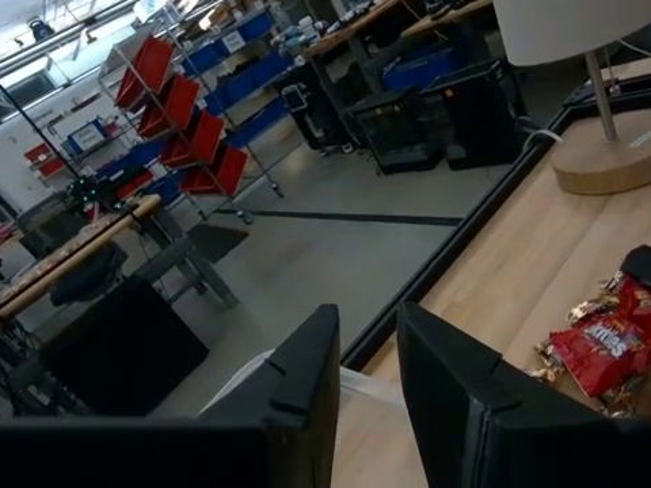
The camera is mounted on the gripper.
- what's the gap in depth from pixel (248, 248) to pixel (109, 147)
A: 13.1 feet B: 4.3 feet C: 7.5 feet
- B: 4.3 feet
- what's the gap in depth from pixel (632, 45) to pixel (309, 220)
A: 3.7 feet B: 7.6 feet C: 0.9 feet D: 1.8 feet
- A: 3.7 feet
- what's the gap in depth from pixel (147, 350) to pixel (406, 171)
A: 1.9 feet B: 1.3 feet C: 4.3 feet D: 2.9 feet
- D: 2.9 feet
